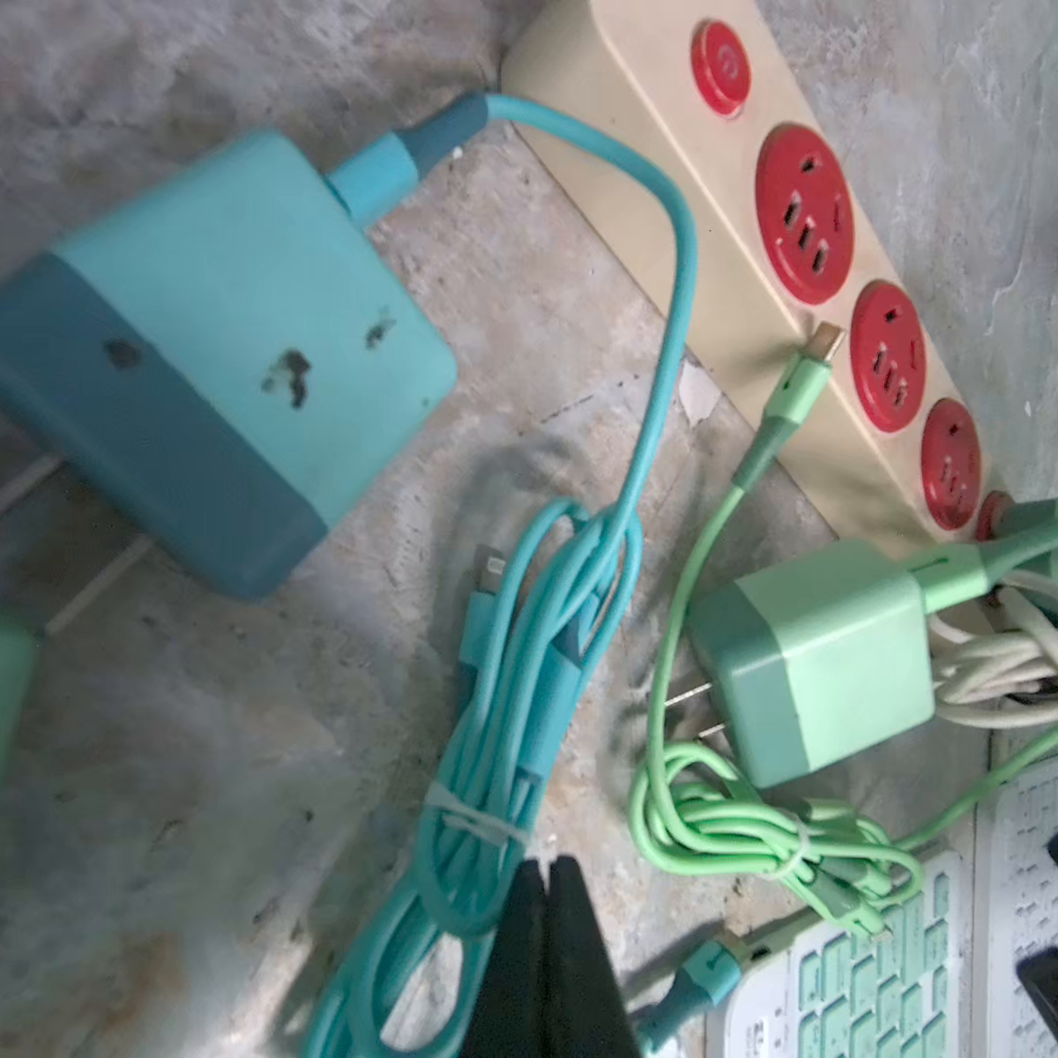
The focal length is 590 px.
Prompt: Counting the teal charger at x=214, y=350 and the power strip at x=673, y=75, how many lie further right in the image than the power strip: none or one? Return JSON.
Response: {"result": "none"}

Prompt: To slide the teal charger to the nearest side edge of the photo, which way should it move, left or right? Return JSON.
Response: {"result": "left"}

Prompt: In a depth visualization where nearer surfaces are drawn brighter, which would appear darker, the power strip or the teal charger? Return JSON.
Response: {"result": "the power strip"}

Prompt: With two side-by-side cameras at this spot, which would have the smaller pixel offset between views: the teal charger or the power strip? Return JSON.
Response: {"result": "the power strip"}

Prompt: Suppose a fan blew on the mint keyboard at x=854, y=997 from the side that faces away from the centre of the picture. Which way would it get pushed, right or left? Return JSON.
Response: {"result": "left"}

